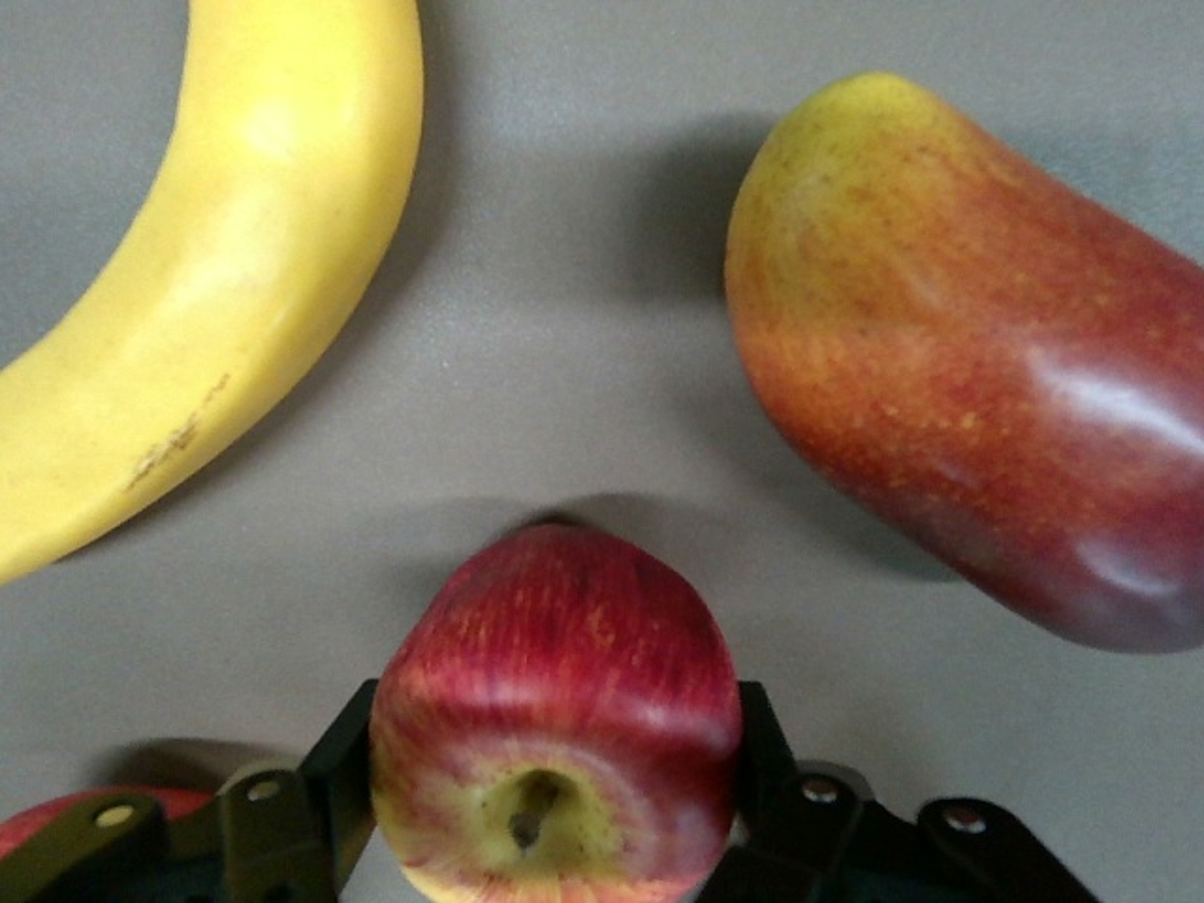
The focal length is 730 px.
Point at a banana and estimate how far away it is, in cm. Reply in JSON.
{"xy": [226, 283], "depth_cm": 12.4}
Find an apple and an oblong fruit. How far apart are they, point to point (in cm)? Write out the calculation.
Apple: pixel (554, 744), depth ≈ 11.6 cm
Oblong fruit: pixel (977, 360), depth ≈ 10.8 cm
Offset in the image plane ≈ 8.8 cm
Depth offset = 11.6 - 10.8 = 0.8 cm
Distance = √(offset in the image plane² + depth offset²) = √(8.8² + 0.8²) = 8.8 cm
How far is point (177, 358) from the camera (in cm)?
12.8
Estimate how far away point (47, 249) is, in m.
0.160
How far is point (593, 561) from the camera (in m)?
0.140
